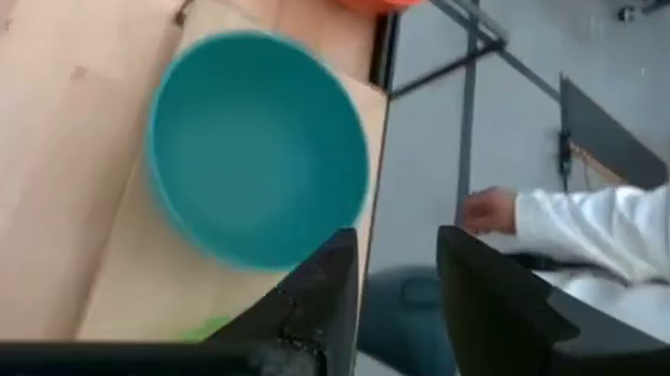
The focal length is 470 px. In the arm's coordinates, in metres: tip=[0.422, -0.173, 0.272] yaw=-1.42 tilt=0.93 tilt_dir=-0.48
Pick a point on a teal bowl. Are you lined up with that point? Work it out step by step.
Teal bowl: pixel (260, 147)
Going straight down, the gripper lands at: (126, 296)
Offset right in the picture ≈ 0.066 m
Offset up in the picture ≈ 0.103 m
Picture right, in the arm's axes = (cos(yaw), sin(yaw)) = (cos(-1.42), sin(-1.42)) = (0.150, -0.989)
Picture up, in the arm's axes = (-sin(yaw), cos(yaw)) = (0.989, 0.150)
Move = offset right * picture right + offset up * picture up = 0.066 * (0.150, -0.989) + 0.103 * (0.989, 0.150) = (0.112, -0.050) m
New position = tip + move = (0.422, -0.173) + (0.112, -0.050) = (0.534, -0.223) m
Distance to move = sqrt(0.112^2 + (-0.050)^2) = 0.123 m
Lined up (within 0.02 m)? 0.123 >= 0.02, so no
